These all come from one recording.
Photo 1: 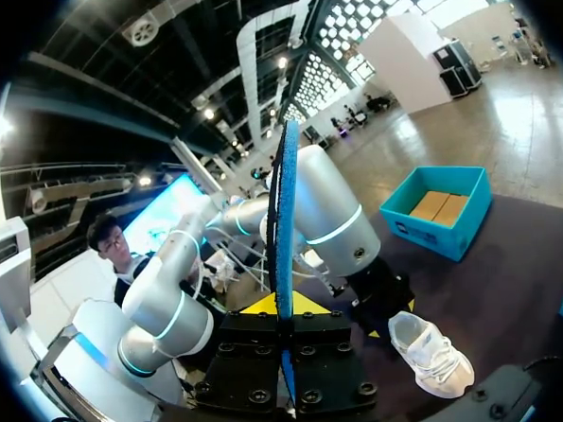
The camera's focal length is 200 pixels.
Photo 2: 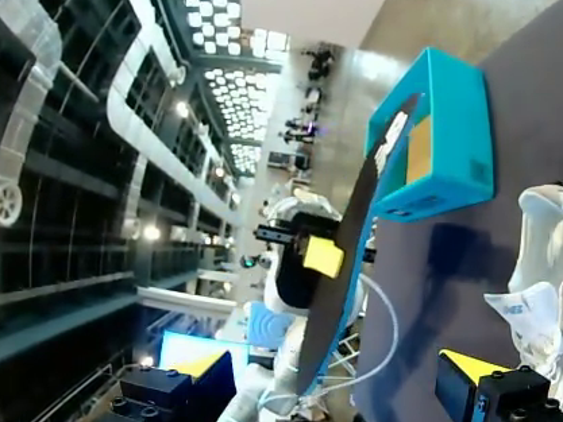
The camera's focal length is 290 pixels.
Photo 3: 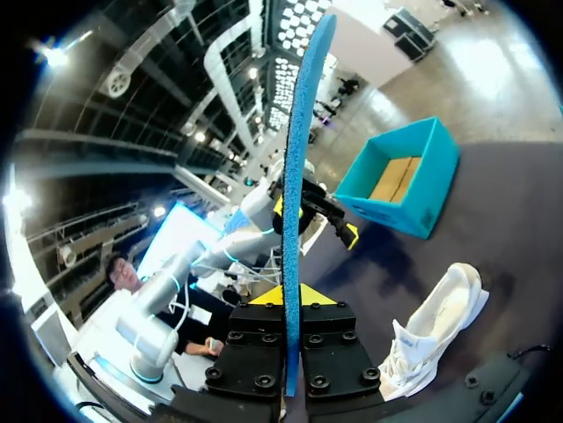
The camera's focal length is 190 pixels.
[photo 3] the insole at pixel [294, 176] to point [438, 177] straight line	0.46 m
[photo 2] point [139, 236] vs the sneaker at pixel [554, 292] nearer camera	The sneaker at pixel [554, 292]
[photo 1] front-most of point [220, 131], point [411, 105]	Point [411, 105]
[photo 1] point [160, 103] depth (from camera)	4.45 m
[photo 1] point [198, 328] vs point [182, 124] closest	Point [198, 328]
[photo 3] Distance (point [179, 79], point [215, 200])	4.47 m
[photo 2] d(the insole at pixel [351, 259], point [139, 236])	7.59 m
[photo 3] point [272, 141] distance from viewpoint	7.34 m
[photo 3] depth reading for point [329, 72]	5.73 m
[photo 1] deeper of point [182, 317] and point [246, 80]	Point [246, 80]
